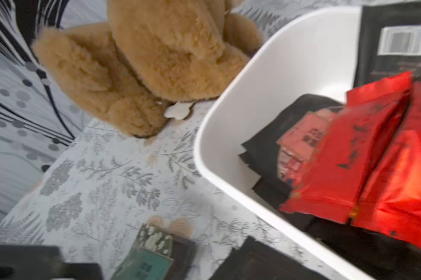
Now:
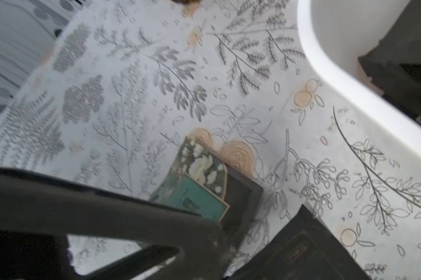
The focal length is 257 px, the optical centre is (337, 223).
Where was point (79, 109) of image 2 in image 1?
[60, 219]
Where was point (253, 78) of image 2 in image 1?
[191, 178]
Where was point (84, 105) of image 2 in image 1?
[65, 216]
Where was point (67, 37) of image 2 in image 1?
[53, 170]
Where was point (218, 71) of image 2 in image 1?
[168, 177]
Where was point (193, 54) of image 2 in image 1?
[151, 169]
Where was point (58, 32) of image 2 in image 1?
[46, 167]
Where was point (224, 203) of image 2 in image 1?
[169, 259]
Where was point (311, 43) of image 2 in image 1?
[198, 160]
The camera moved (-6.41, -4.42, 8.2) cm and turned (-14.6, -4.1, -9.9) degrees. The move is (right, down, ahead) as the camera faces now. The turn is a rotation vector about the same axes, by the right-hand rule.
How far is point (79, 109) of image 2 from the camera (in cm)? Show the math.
Same point in image 1: (60, 219)
Lens distortion: small, but non-square pixels can throw off triangulation
Depth ~ 25.8 cm
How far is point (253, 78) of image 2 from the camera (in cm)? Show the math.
Same point in image 1: (191, 178)
Lens distortion: small, but non-square pixels can throw off triangulation
Depth ~ 18.7 cm
